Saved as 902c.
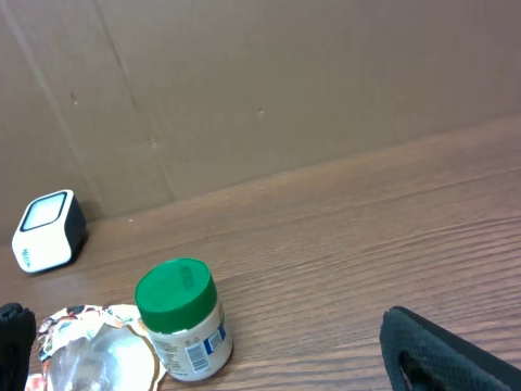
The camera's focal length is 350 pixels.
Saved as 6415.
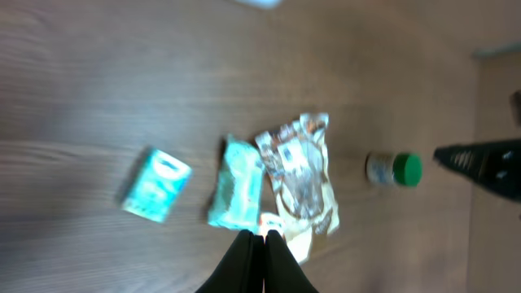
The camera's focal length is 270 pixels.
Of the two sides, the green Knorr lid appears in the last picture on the right.
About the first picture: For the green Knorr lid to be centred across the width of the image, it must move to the right.
